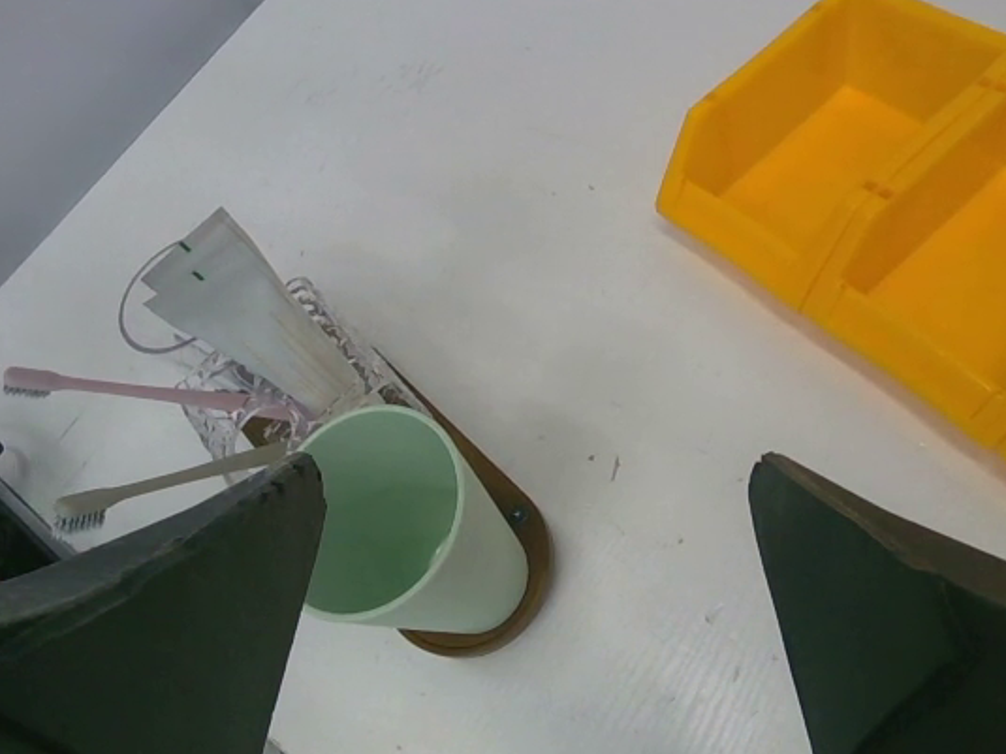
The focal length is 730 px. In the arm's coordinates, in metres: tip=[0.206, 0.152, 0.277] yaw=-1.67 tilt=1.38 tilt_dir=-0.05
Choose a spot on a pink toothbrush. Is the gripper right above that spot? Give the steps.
Pink toothbrush: at (29, 382)
Where the gripper would land: (683, 649)
Offset right in the image ≈ -0.278 m
Offset up in the image ≈ 0.107 m
Image right, in the arm's axes = (cos(yaw), sin(yaw)) = (cos(-1.67), sin(-1.67)) = (-0.099, -0.995)
Image up, in the arm's axes = (-sin(yaw), cos(yaw)) = (0.995, -0.099)
Move = offset right × image right + offset up × image up = -0.278 × (-0.099, -0.995) + 0.107 × (0.995, -0.099) = (0.134, 0.266) m
Goal = tip + move = (0.206, 0.152) + (0.134, 0.266) = (0.340, 0.418) m
Distance to move = √(0.134² + 0.266²) = 0.298 m
Lined up (within 0.02 m)? 0.298 ≥ 0.02, so no
